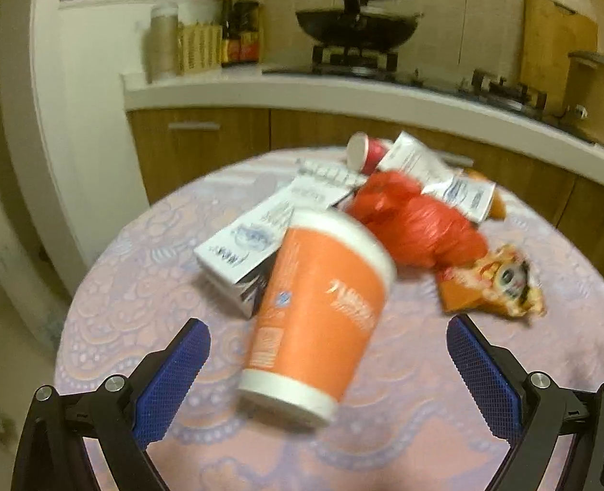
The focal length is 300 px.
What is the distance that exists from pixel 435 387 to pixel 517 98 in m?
0.722

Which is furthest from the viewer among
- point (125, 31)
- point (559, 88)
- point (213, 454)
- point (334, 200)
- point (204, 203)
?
point (559, 88)

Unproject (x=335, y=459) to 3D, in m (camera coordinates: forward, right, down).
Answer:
(0.130, 0.015, 0.118)

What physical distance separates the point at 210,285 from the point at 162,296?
42 mm

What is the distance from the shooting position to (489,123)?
1.209 feet

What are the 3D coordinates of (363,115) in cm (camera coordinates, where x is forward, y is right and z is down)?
(44.1, 9.7, -21.2)

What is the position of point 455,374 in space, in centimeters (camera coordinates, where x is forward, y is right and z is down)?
(16.8, 10.2, 9.0)

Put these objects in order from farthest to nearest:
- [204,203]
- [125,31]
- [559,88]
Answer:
[559,88] → [125,31] → [204,203]

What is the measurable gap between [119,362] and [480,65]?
113.2 cm

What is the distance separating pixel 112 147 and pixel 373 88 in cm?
59.9

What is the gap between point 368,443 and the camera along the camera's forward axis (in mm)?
137

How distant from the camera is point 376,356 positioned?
184 mm

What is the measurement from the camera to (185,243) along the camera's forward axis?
0.268 metres

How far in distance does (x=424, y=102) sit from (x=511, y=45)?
2.319ft

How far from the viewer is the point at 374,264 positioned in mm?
179

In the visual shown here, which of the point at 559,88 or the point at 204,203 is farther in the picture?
the point at 559,88

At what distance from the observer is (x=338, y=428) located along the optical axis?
14.6 centimetres

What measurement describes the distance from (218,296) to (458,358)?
178mm

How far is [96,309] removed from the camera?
7.90 inches

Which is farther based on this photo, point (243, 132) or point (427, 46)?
point (427, 46)

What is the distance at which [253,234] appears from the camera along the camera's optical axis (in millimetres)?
217

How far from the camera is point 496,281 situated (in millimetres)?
218

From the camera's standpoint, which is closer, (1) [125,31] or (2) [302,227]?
(2) [302,227]
